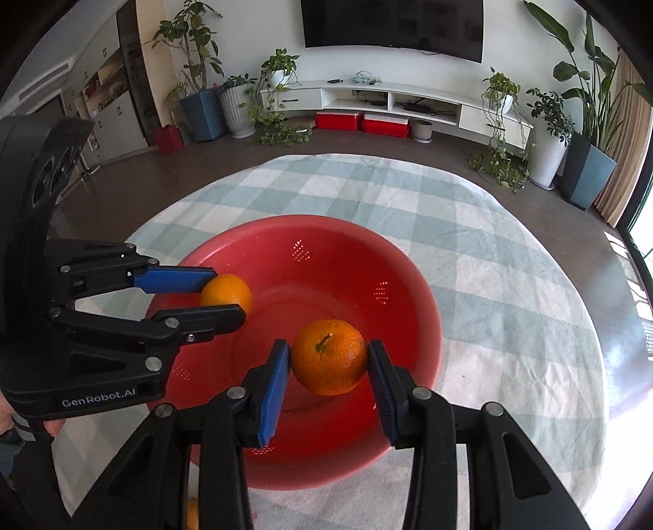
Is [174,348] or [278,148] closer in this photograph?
[174,348]

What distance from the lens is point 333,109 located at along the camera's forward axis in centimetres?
165.5

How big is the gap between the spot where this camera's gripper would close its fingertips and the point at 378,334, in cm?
6.0

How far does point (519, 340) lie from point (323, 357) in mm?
190

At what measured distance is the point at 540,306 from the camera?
19.0cm

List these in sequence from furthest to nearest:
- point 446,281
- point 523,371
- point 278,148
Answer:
point 278,148
point 446,281
point 523,371

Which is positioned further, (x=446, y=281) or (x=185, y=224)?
(x=185, y=224)

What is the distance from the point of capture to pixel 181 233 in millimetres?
295

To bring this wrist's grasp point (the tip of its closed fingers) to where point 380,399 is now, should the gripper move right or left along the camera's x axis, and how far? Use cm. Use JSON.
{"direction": "right", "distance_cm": 1.9}

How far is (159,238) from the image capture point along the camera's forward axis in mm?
294

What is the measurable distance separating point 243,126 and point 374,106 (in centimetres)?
114.3

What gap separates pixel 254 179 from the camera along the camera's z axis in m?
0.36

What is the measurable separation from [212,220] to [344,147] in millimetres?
1537

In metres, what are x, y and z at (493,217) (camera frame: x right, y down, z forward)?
(0.229, -0.091, 0.281)

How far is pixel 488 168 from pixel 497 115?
0.40 metres

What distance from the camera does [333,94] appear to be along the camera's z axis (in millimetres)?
1592

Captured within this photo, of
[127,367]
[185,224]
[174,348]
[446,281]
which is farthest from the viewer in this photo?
[185,224]

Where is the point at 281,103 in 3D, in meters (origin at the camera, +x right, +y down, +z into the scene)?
(-0.359, -1.411, 1.567)

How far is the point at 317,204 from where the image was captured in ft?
1.01

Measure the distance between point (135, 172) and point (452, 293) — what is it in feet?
9.86

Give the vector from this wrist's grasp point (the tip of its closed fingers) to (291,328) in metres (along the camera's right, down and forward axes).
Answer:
(-0.030, 0.000, 0.071)

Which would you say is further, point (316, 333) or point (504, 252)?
point (504, 252)

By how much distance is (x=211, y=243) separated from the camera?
7.52 inches

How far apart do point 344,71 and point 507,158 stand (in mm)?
1417

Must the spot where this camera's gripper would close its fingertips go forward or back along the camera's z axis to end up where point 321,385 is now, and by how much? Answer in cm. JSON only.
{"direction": "back", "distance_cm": 2.7}

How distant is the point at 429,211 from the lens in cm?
28.8

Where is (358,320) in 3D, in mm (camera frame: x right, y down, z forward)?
(25, 30, 196)
